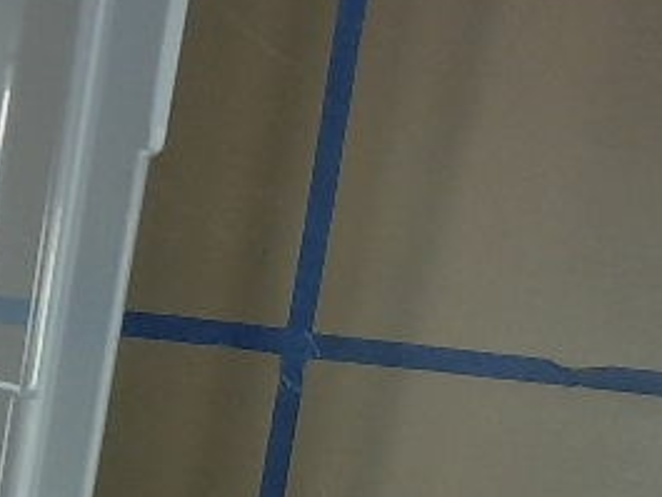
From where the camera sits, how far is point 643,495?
0.488 metres

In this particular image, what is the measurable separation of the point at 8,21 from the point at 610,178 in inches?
9.05

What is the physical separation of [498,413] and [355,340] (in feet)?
0.220

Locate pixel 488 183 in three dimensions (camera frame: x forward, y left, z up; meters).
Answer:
(0.449, -0.058, 0.024)

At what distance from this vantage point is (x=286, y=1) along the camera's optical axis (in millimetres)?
420

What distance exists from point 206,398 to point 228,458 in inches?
1.03

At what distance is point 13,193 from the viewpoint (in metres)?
0.408

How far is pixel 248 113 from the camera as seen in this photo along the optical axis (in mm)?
423

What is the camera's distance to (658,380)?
480mm

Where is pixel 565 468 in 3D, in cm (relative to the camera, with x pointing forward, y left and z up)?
(47.7, -9.6, -9.0)

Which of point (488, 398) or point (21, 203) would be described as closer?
point (21, 203)

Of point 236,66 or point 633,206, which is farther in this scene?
point 633,206

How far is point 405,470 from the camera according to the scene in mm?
461

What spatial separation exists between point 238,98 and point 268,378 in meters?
0.105

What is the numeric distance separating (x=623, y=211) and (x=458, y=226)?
2.59 inches

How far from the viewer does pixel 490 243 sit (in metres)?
0.453

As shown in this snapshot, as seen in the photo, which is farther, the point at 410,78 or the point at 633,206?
the point at 633,206

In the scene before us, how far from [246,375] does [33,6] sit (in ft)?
0.501

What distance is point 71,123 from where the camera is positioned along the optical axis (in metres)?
0.410

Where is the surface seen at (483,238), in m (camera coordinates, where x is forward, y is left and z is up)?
(0.452, -0.057, 0.003)

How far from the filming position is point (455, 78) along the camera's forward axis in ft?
1.441
